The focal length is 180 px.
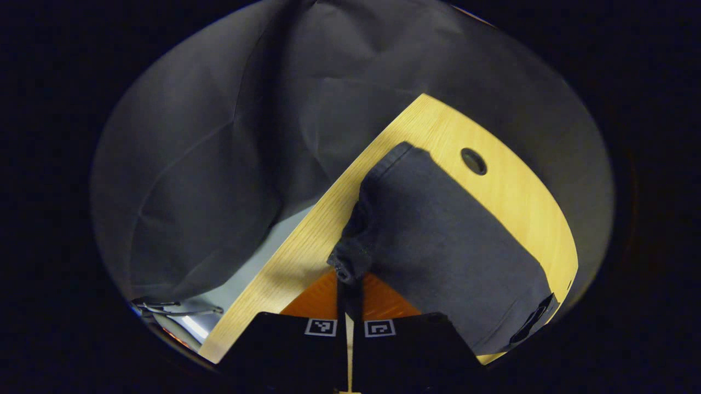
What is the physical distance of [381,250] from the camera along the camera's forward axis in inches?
5.16

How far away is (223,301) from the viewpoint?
0.691m

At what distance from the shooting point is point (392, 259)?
128 mm
